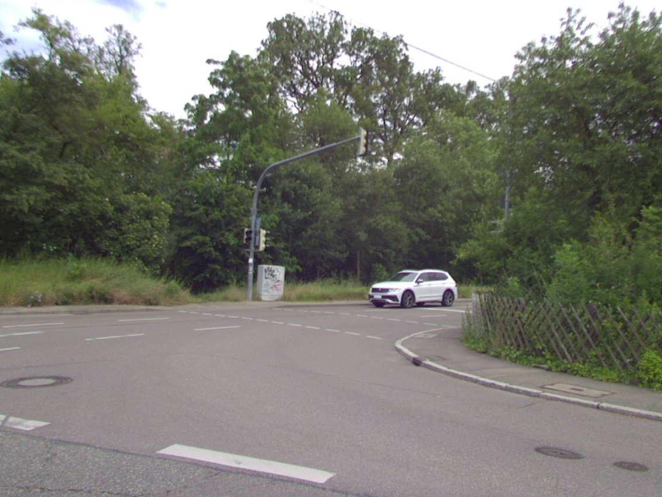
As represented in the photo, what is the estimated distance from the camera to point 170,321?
54.5ft

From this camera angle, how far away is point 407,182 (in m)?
42.7

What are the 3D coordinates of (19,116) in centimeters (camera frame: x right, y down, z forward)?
(-1102, -453, 2057)

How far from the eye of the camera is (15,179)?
68.4 ft

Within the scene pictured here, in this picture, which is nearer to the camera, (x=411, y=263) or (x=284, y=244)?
(x=284, y=244)

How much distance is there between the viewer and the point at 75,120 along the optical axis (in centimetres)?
2351

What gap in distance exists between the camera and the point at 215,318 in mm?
18287

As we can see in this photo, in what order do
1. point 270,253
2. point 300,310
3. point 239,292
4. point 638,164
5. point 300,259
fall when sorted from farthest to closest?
point 300,259, point 270,253, point 239,292, point 300,310, point 638,164

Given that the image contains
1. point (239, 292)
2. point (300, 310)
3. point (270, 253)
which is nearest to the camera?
point (300, 310)

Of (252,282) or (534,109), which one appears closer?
(534,109)

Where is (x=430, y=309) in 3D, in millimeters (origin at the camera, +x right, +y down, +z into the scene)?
(4340, 2562, 25700)

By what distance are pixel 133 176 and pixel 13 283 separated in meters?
9.42

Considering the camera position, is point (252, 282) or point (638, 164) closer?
point (638, 164)

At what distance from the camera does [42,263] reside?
22.1 m

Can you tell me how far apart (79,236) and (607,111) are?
19.4 meters

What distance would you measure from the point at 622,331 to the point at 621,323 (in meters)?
0.27

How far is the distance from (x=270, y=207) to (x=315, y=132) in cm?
825

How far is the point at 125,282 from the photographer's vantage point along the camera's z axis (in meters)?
21.2

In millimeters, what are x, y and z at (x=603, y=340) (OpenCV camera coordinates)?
(4337, 1418, 9417)

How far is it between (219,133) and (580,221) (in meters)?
22.1

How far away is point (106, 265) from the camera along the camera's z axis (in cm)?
2190

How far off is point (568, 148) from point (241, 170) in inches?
784

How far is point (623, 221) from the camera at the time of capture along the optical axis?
38.3ft
